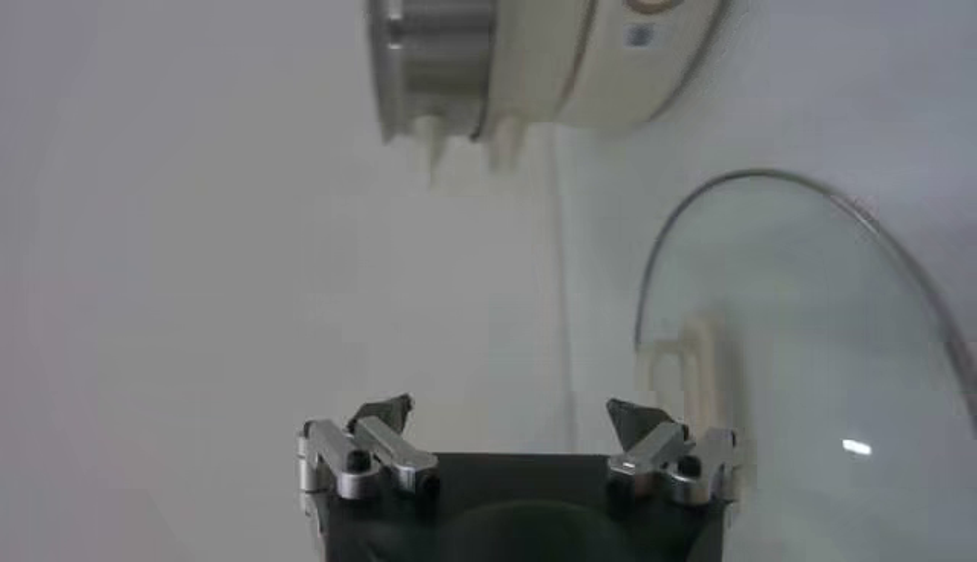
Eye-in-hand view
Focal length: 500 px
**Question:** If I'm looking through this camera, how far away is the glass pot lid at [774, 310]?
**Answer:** approximately 29.3 centimeters

